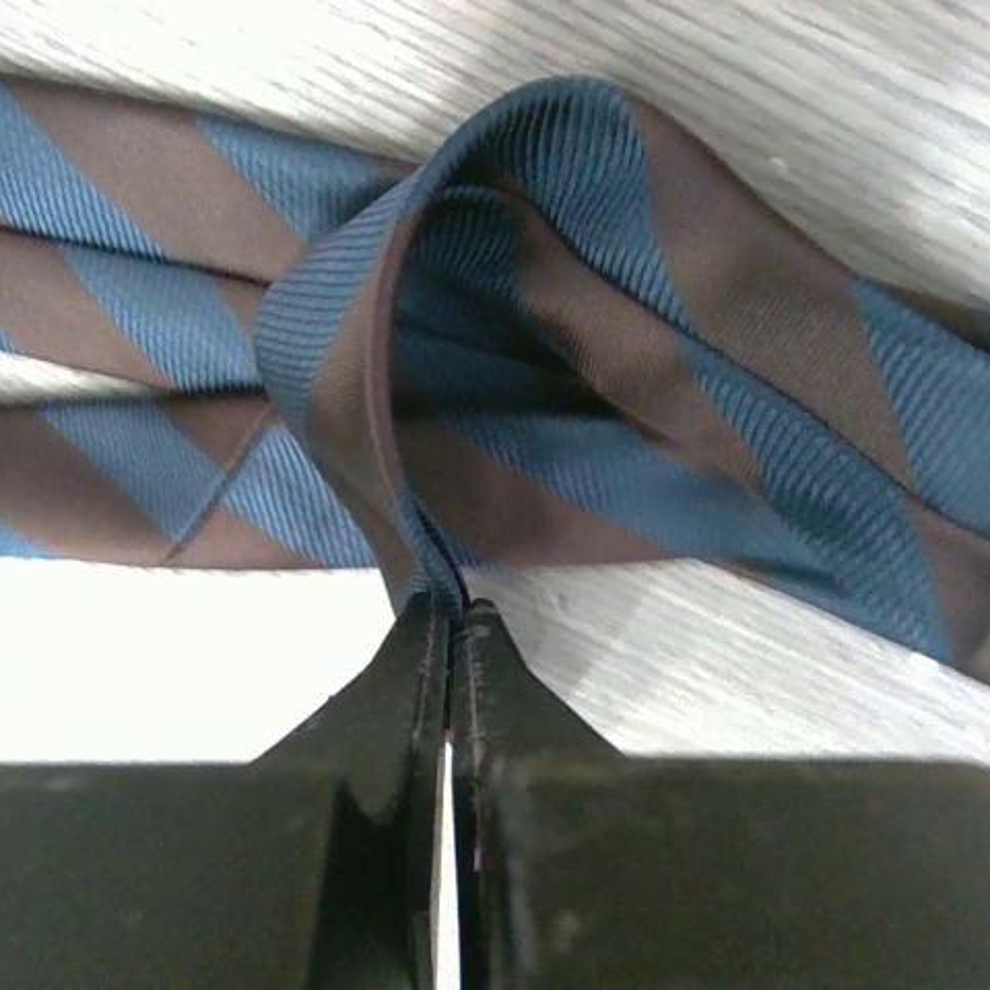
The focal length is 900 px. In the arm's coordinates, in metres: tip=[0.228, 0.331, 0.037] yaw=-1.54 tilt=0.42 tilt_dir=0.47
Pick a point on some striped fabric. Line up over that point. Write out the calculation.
Striped fabric: pixel (504, 355)
Going straight down, the gripper lands at: (464, 565)
Offset right in the picture ≈ 0.006 m
Offset up in the picture ≈ 0.041 m
Picture right, in the arm's axes = (cos(yaw), sin(yaw)) = (cos(-1.54), sin(-1.54)) = (0.031, -1.000)
Picture up, in the arm's axes = (-sin(yaw), cos(yaw)) = (1.000, 0.031)
Move = offset right * picture right + offset up * picture up = 0.006 * (0.031, -1.000) + 0.041 * (1.000, 0.031) = (0.041, -0.005) m
New position = tip + move = (0.228, 0.331) + (0.041, -0.005) = (0.269, 0.326) m
Length of the move = sqrt(0.041^2 + (-0.005)^2) = 0.041 m
Lined up already (within 0.02 m)? 0.041 >= 0.02, so no
